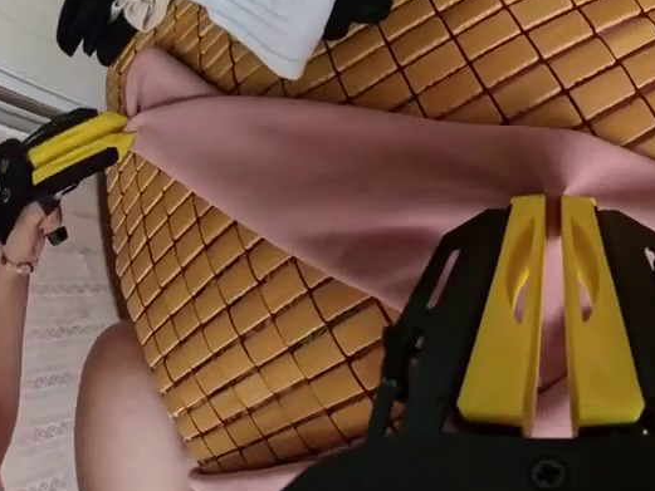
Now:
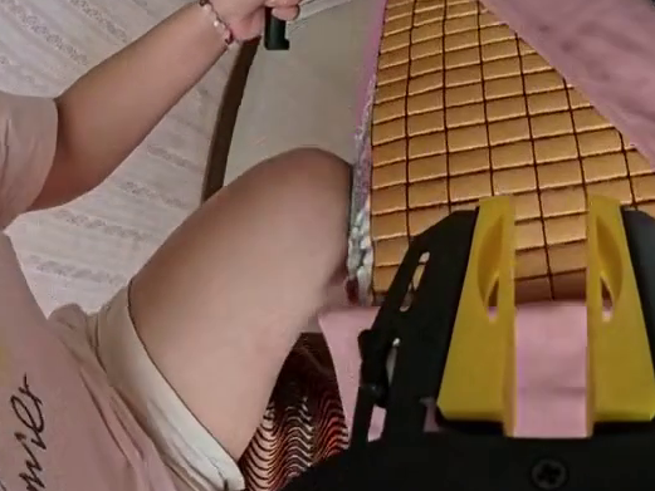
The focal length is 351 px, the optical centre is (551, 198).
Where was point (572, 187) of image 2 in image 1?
[266, 318]
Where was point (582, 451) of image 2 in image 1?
on the gripper
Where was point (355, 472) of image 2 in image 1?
on the gripper
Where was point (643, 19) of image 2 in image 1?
hidden
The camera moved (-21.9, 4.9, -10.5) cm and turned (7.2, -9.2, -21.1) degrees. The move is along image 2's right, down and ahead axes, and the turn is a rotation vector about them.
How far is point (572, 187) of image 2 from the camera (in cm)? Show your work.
Same point in image 1: (266, 318)
Lens distortion: too large to triangulate
Depth ≈ 33.1 cm
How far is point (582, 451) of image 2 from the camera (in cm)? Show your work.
Same point in image 1: it moves with the camera, so can't triangulate
Depth ≈ 4.7 cm
